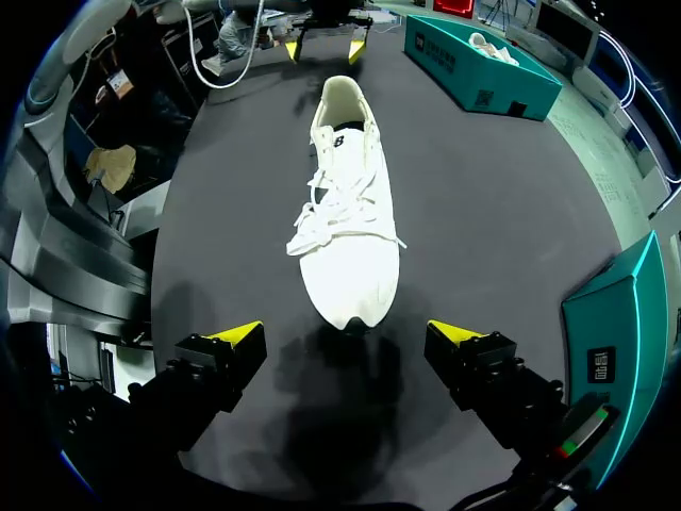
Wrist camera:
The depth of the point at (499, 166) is 0.301m.
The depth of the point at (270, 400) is 0.202m.
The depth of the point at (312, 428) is 0.187m.
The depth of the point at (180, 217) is 0.307m.
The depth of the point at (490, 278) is 0.237m.
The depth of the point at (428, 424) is 0.179m.
